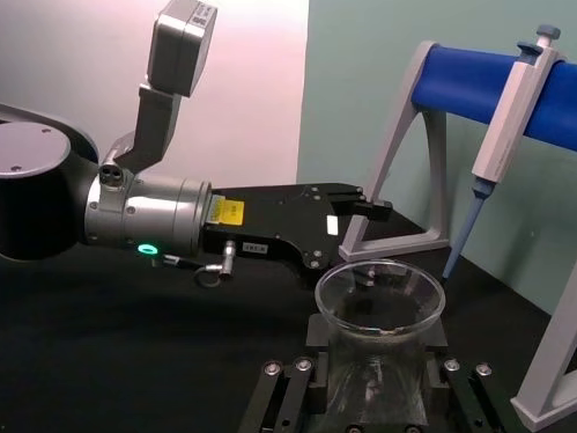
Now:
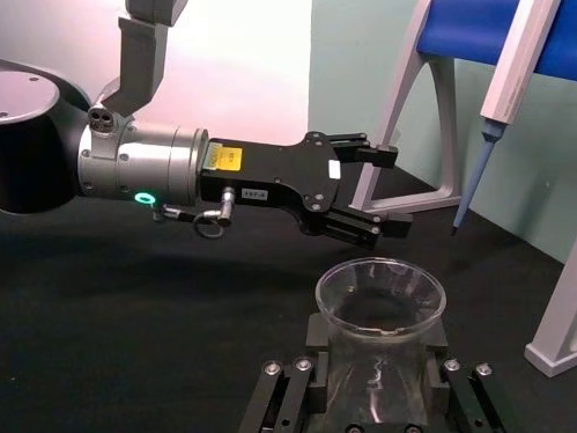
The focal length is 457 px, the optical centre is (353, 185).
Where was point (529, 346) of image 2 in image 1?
[513, 400]
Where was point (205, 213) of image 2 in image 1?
[207, 267]
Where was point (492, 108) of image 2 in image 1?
[482, 167]
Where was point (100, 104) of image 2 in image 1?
[111, 161]
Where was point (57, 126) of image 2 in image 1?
[66, 178]
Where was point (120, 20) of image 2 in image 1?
[141, 89]
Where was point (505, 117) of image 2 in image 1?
[496, 177]
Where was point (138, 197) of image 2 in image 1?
[141, 248]
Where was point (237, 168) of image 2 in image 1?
[239, 222]
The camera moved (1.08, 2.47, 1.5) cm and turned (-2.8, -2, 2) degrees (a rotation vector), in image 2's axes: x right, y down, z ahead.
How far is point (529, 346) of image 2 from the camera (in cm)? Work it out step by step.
Match in image 1: (513, 400)
Lens distortion: small
With the camera's turn undone = (513, 400) rotated by (2.8, 2, -2) degrees = (535, 370)
Shift in y = 370 − 346 = 24 px
Pixels from centre = 370 − 185 = 185 px
Depth = (focal length × move down − pixels from centre × move ahead) ÷ shift = (457 × 2.47 − 185 × 1.5) ÷ 24 = (1128.79 − 277.5) ÷ 24 = 851.29 ÷ 24 = 35.5 cm
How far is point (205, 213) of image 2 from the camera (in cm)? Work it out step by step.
Match in image 1: (207, 267)
Lens distortion: small
With the camera's turn undone = (207, 267) rotated by (2.8, 2, -2) degrees = (228, 248)
Shift in y = 248 − 213 = 35 px
Pixels from centre = 248 − 185 = 63 px
Depth = (focal length × move down − pixels from centre × move ahead) ÷ shift = (457 × 2.47 − 63 × 1.5) ÷ 35 = (1128.79 − 94.5) ÷ 35 = 1034.29 ÷ 35 = 29.6 cm
